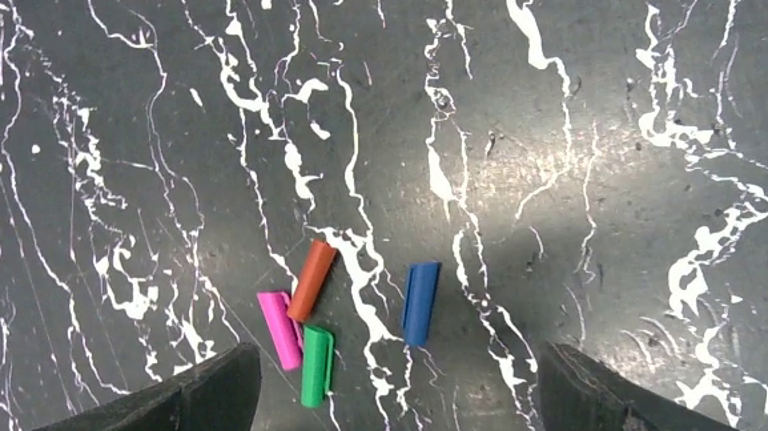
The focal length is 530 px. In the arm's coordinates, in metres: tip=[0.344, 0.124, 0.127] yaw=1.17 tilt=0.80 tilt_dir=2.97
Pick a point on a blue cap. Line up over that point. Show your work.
Blue cap: pixel (421, 287)
Spot straight below the gripper: (454, 303)
Offset right in the picture ≈ -0.014 m
Offset up in the picture ≈ 0.008 m
Picture right, in the arm's axes = (cos(yaw), sin(yaw)) = (cos(1.17), sin(1.17)) = (0.390, 0.921)
Picture up, in the arm's axes = (-sin(yaw), cos(yaw)) = (-0.921, 0.390)
Move = offset right × picture right + offset up × picture up = -0.014 × (0.390, 0.921) + 0.008 × (-0.921, 0.390) = (-0.013, -0.010) m
Target = tip + move = (0.344, 0.124) + (-0.013, -0.010) = (0.331, 0.114) m
Distance to move = √((-0.013)² + (-0.010)²) = 0.016 m
Lined up already (within 0.02 m)? 0.016 < 0.02, so yes
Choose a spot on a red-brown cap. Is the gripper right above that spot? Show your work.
Red-brown cap: pixel (321, 256)
Spot straight below the gripper: (454, 303)
Offset right in the picture ≈ -0.063 m
Offset up in the picture ≈ 0.023 m
Picture right, in the arm's axes = (cos(yaw), sin(yaw)) = (cos(1.17), sin(1.17)) = (0.390, 0.921)
Picture up, in the arm's axes = (-sin(yaw), cos(yaw)) = (-0.921, 0.390)
Move = offset right × picture right + offset up × picture up = -0.063 × (0.390, 0.921) + 0.023 × (-0.921, 0.390) = (-0.046, -0.049) m
Target = tip + move = (0.344, 0.124) + (-0.046, -0.049) = (0.298, 0.075) m
Distance to move = √((-0.046)² + (-0.049)²) = 0.067 m
Lined up (within 0.02 m)? 0.067 ≥ 0.02, so no
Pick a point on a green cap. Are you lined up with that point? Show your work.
Green cap: pixel (317, 338)
Spot straight below the gripper: (454, 303)
Offset right in the picture ≈ -0.067 m
Offset up in the picture ≈ -0.018 m
Picture right, in the arm's axes = (cos(yaw), sin(yaw)) = (cos(1.17), sin(1.17)) = (0.390, 0.921)
Picture up, in the arm's axes = (-sin(yaw), cos(yaw)) = (-0.921, 0.390)
Move = offset right × picture right + offset up × picture up = -0.067 × (0.390, 0.921) + (-0.018) × (-0.921, 0.390) = (-0.010, -0.069) m
Target = tip + move = (0.344, 0.124) + (-0.010, -0.069) = (0.334, 0.055) m
Distance to move = √((-0.010)² + (-0.069)²) = 0.070 m
Lined up (within 0.02 m)? 0.070 ≥ 0.02, so no
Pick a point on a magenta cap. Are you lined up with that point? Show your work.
Magenta cap: pixel (285, 331)
Spot straight below the gripper: (454, 303)
Offset right in the picture ≈ -0.085 m
Offset up in the picture ≈ -0.015 m
Picture right, in the arm's axes = (cos(yaw), sin(yaw)) = (cos(1.17), sin(1.17)) = (0.390, 0.921)
Picture up, in the arm's axes = (-sin(yaw), cos(yaw)) = (-0.921, 0.390)
Move = offset right × picture right + offset up × picture up = -0.085 × (0.390, 0.921) + (-0.015) × (-0.921, 0.390) = (-0.019, -0.084) m
Target = tip + move = (0.344, 0.124) + (-0.019, -0.084) = (0.325, 0.040) m
Distance to move = √((-0.019)² + (-0.084)²) = 0.086 m
Lined up (within 0.02 m)? 0.086 ≥ 0.02, so no
